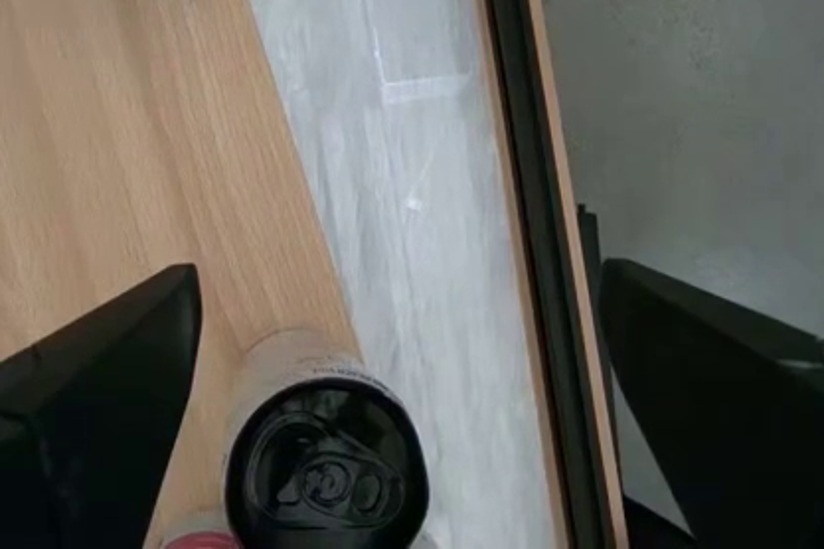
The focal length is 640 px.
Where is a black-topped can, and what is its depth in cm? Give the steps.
Location: (325, 453)
Opposite edges: (232, 439), (417, 439)
Apparent span = 417 - 232 = 185 px
Actual span ≈ 4.8 cm
Depth = focal length * actual span / apparent span = 640 * 4.8 / 185 = 16.6 cm
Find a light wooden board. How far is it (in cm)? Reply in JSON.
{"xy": [87, 153], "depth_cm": 32.1}
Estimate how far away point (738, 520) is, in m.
0.07
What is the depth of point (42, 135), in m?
0.32
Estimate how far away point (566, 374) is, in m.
0.37
